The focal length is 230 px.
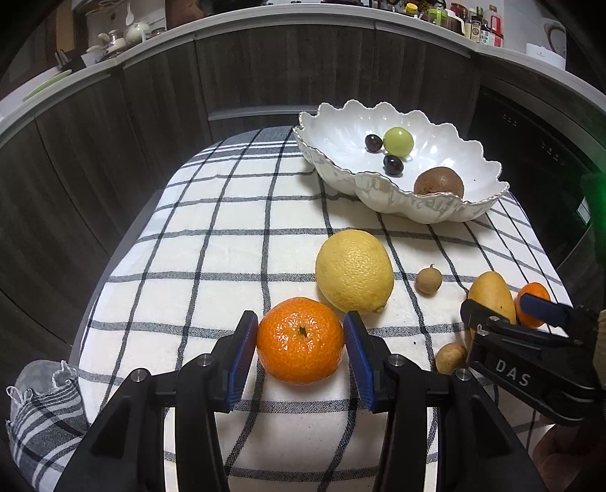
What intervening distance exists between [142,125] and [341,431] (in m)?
1.136

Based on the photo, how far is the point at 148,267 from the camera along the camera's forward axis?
0.200 meters

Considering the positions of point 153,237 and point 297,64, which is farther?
point 297,64

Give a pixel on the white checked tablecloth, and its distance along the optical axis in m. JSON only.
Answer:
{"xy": [212, 242], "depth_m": 0.219}

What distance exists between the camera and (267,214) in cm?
24.4

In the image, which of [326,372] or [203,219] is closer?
[326,372]

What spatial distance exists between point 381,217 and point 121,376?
0.296 m

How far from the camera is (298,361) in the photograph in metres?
0.098

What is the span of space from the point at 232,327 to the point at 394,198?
0.167m

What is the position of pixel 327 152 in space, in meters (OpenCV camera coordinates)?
(0.037, -0.145, 0.297)

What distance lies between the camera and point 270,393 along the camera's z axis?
0.133 meters

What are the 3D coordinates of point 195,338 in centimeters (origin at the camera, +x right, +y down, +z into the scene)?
(-7.9, 6.2, 15.7)

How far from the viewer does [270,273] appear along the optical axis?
197 mm

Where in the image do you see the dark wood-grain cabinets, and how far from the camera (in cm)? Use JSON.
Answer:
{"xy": [265, 72], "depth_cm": 58.8}

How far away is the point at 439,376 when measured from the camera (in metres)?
0.068

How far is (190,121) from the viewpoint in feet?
2.373

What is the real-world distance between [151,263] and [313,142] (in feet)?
0.789

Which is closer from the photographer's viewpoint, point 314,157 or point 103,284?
point 314,157

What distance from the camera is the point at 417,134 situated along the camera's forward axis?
12.73 inches
